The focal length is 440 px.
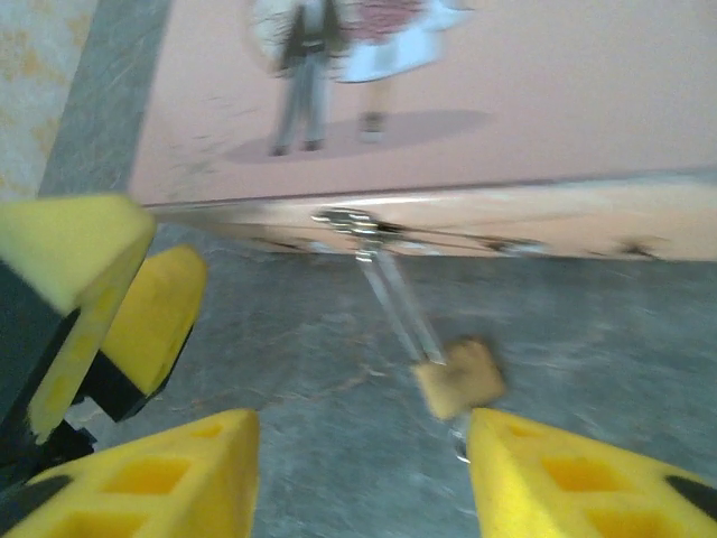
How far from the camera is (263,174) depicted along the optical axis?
6.20 inches

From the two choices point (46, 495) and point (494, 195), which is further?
point (494, 195)

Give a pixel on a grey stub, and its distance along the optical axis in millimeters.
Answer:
(457, 439), 186 millimeters

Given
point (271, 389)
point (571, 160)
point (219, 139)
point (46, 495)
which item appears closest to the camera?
point (46, 495)

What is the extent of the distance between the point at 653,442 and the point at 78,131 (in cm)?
52.6

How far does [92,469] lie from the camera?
0.219 feet

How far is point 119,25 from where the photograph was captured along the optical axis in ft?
1.45

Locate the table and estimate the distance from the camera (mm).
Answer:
[280, 359], 246 mm

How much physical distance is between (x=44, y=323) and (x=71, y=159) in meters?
0.42

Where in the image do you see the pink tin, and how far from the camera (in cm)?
(504,112), 11.4 cm

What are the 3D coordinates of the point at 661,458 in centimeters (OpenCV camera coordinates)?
(10.3, 6.7, 14.9)

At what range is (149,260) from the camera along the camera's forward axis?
18.8 centimetres

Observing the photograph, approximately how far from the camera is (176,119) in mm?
194

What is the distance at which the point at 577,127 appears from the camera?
103 mm

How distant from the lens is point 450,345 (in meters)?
0.20

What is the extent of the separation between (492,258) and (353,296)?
74 mm

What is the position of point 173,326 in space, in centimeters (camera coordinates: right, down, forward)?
(-7.9, 2.6, 18.1)

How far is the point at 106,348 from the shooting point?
0.17 metres

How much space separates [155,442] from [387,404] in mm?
144

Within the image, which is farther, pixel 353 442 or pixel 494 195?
pixel 353 442
